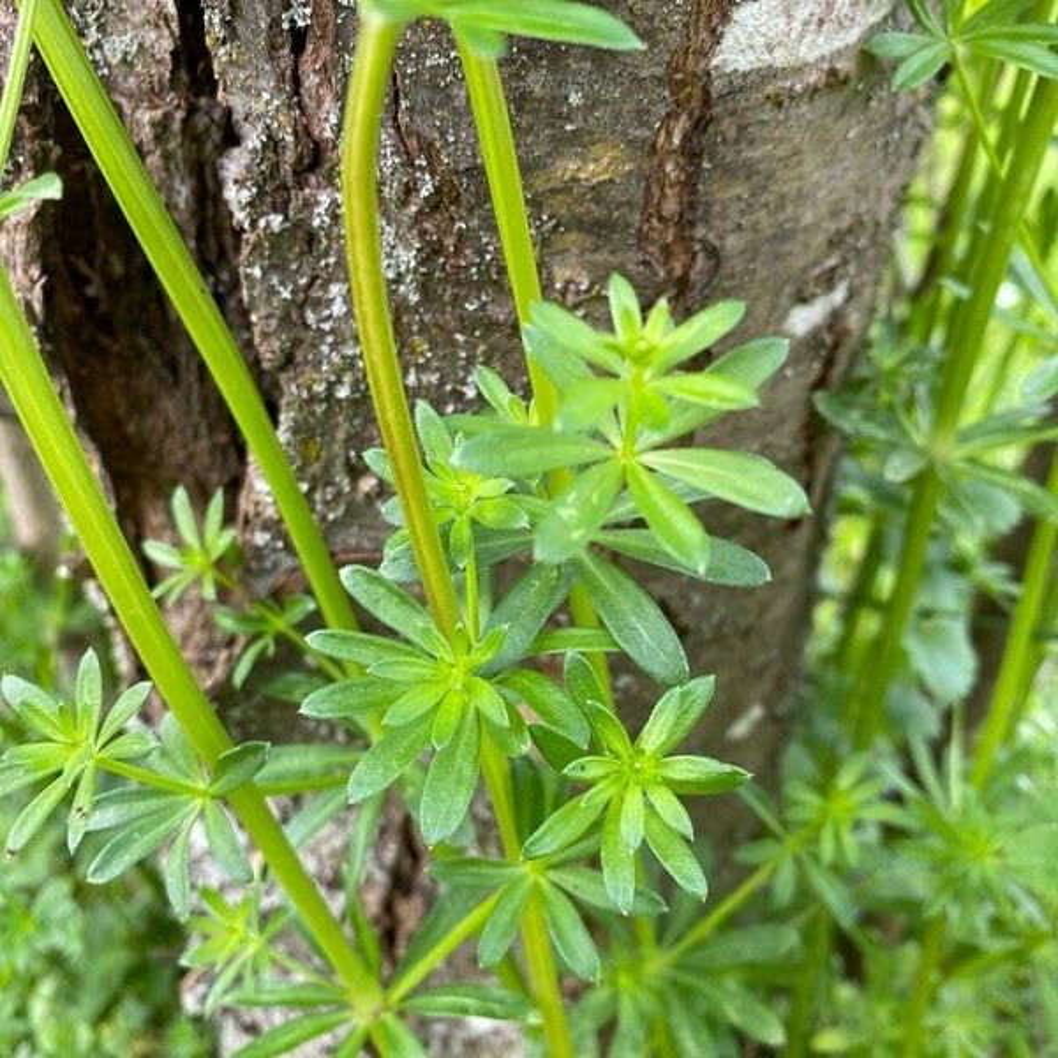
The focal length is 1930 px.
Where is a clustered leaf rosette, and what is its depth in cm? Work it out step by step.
Position in the image: (637, 427)
Edges: (457, 448), (753, 406)
Span in the image = sqrt((753 - 457)^2 + (448 - 406)^2) = 299 px
Physical span: about 4.2 cm
Depth = focal length * physical span / span in the image = 1930 * 4.2 / 299 = 27.1 cm
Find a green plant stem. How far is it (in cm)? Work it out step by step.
Position in the image: (406, 448)
Edges: (364, 11), (561, 1055)
Span in the image = sqrt((561 - 364)^2 + (1055 - 11)^2) = 1062 px
Physical span: about 15.1 cm
Depth = focal length * physical span / span in the image = 1930 * 15.1 / 1062 = 27.4 cm
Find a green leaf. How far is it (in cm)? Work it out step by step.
Position in the image: (718, 566)
Edges: (595, 536), (769, 573)
Span in the image = sqrt((769 - 595)^2 + (573 - 536)^2) = 178 px
Physical span: about 2.8 cm
Depth = focal length * physical span / span in the image = 1930 * 2.8 / 178 = 30.4 cm
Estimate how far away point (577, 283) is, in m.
0.352
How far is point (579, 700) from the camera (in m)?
0.317
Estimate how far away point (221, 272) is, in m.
0.359
